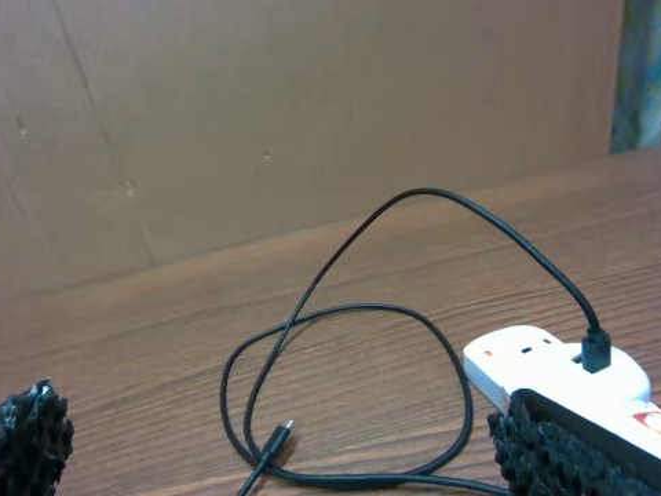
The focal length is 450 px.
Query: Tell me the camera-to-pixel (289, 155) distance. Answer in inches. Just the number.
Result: 23.6
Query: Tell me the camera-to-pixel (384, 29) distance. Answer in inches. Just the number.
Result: 21.8
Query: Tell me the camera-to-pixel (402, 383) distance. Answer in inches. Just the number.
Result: 13.8
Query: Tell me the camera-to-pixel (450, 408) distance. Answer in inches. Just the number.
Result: 12.6
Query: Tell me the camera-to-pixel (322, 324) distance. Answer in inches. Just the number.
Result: 17.1
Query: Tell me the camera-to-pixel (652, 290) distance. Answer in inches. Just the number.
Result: 15.6
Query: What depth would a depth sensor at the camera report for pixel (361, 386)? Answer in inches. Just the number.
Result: 13.9
